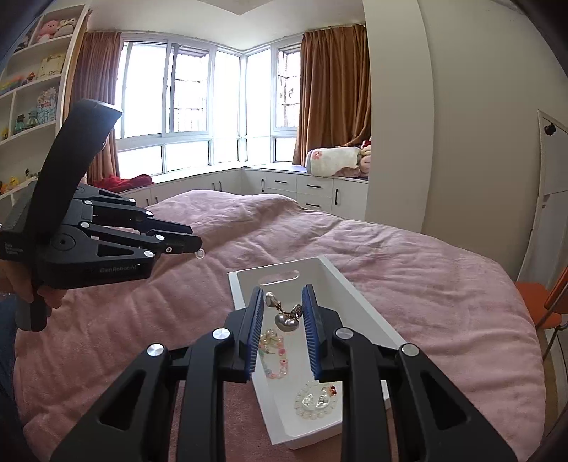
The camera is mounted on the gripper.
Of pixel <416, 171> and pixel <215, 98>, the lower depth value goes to pixel <416, 171>.
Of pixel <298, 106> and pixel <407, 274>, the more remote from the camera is pixel <298, 106>.
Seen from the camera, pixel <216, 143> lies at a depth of 8.6 ft.
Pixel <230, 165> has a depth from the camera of 8.2 ft.
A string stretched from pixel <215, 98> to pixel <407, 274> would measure 9.7 ft.
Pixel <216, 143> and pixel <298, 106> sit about 3.8 ft from each other.
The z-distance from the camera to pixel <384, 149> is 3.6 ft.
